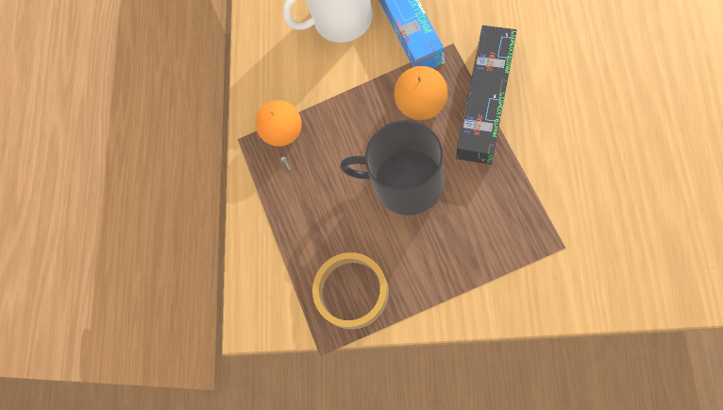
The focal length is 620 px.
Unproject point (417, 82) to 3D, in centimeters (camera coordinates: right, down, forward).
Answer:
(7.1, -15.4, 78.5)

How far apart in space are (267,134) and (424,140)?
20.5 cm

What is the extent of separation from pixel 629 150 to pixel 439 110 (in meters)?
0.245

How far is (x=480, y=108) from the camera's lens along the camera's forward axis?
31.22 inches

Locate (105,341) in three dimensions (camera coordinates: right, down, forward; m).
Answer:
(-0.456, 0.243, 1.109)

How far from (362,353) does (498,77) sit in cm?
95.3

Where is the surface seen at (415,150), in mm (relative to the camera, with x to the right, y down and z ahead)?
(72, -72, 823)

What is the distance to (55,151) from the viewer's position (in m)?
1.011

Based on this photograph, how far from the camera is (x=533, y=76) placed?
0.837 m

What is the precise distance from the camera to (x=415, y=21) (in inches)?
33.12

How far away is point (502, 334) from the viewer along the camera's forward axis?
74.1 centimetres

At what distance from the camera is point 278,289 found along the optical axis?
31.38 inches

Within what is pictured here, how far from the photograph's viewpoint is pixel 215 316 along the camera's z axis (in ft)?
5.400

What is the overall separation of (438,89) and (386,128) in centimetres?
9.5

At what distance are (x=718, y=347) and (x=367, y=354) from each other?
833 mm

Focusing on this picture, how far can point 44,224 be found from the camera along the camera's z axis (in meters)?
0.968

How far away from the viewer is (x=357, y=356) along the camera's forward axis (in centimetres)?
156.9

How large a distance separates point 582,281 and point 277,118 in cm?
43.1
